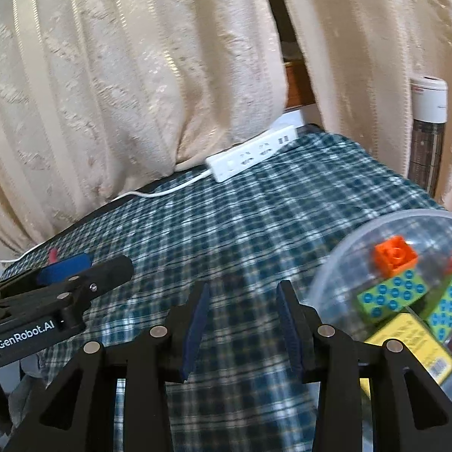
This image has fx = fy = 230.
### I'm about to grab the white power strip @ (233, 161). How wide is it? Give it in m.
Probably around 0.047 m.

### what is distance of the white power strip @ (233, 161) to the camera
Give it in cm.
About 40.4 cm.

